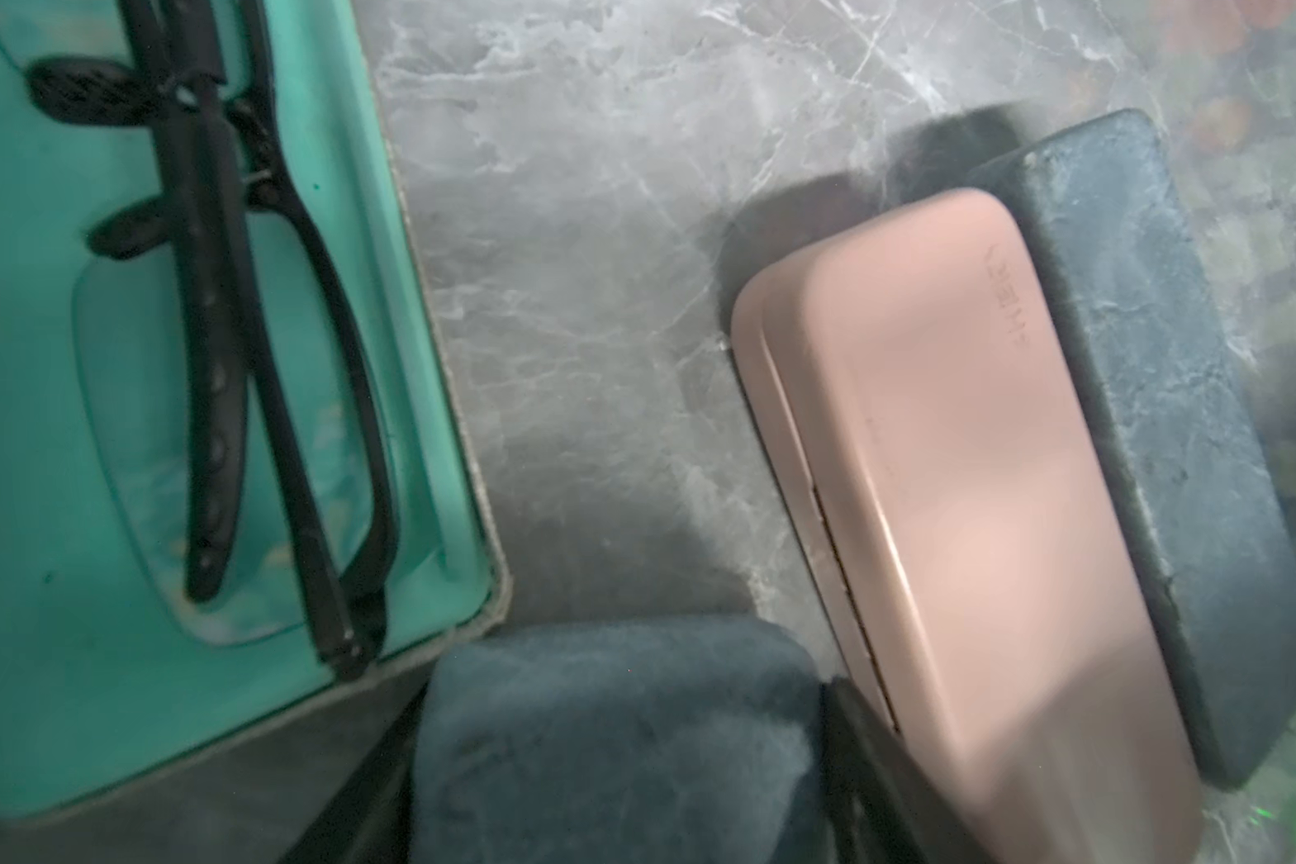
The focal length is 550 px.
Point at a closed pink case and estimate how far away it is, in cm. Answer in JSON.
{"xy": [961, 511], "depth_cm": 11.2}
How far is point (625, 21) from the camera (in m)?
0.125
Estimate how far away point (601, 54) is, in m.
0.122
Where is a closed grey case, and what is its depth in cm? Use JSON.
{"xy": [1151, 373], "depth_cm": 13.8}
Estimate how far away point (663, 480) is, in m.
0.119
